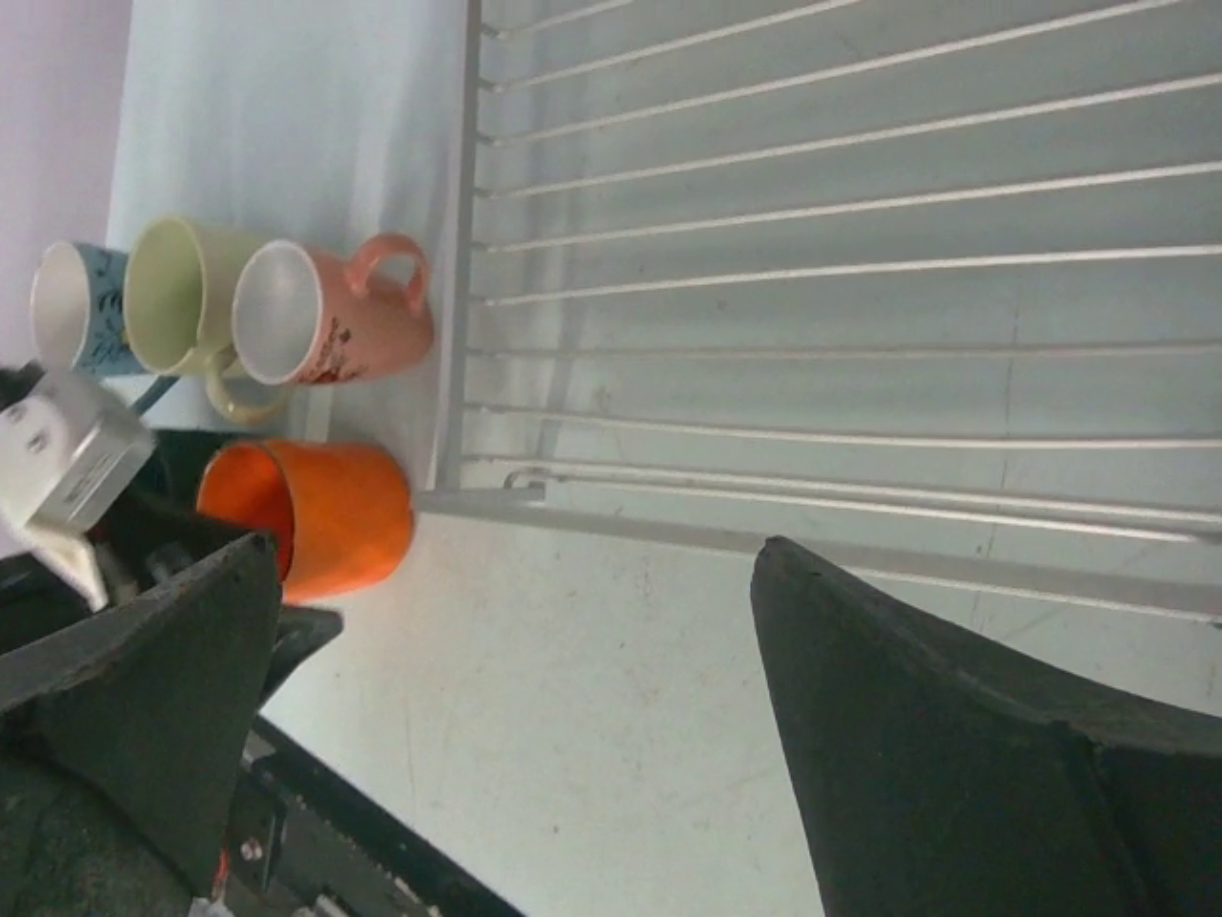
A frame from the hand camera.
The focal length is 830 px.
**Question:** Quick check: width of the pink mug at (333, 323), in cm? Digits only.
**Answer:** 6.3

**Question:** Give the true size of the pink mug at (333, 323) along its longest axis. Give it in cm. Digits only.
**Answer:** 9.8

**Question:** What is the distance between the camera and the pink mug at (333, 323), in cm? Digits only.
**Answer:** 38.2

